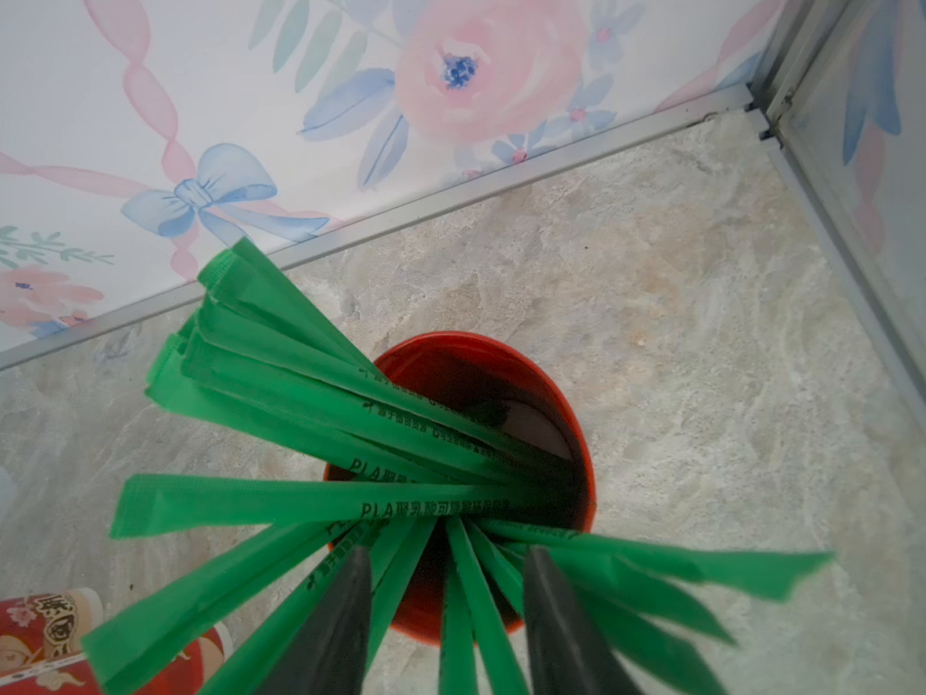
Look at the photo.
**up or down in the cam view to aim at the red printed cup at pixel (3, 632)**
Go down.

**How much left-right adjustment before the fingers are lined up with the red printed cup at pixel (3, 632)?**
Roughly 33.5 centimetres to the left for the red printed cup at pixel (3, 632).

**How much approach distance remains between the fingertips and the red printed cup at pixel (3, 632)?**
The red printed cup at pixel (3, 632): 10.3 centimetres.

